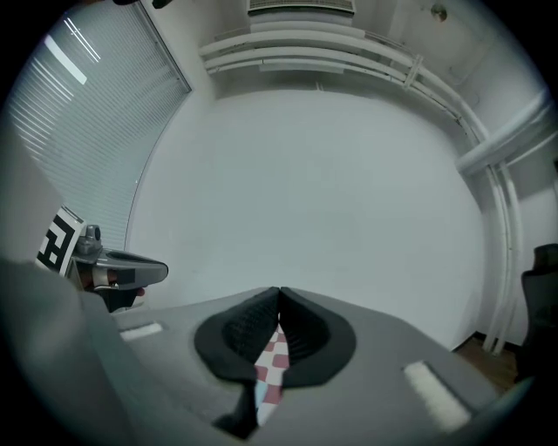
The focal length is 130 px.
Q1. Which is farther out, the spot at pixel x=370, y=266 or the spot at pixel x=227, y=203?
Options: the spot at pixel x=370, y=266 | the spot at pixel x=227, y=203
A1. the spot at pixel x=227, y=203

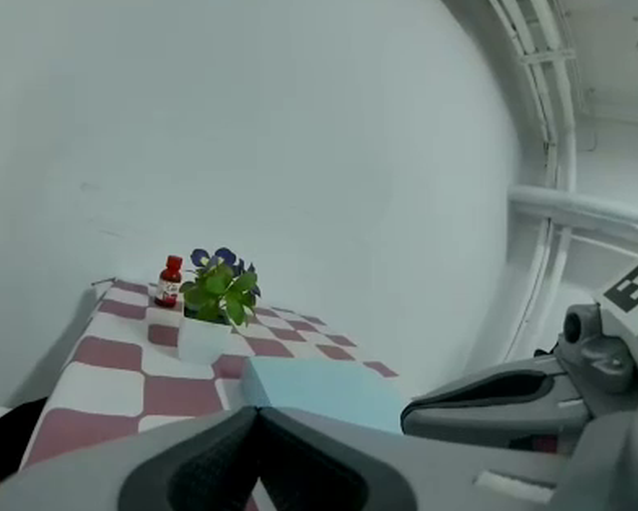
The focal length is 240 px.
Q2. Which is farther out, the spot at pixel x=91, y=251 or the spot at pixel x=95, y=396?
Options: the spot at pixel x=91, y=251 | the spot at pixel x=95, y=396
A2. the spot at pixel x=91, y=251

